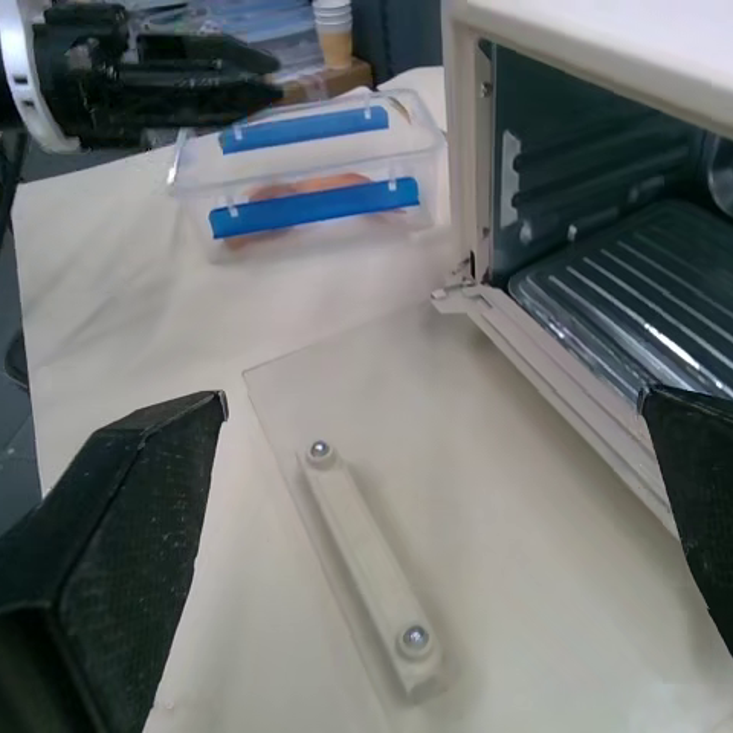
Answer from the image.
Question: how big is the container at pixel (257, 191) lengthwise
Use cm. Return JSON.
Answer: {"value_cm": 18.5}

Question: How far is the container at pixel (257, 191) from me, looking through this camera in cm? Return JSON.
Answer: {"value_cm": 41.3}

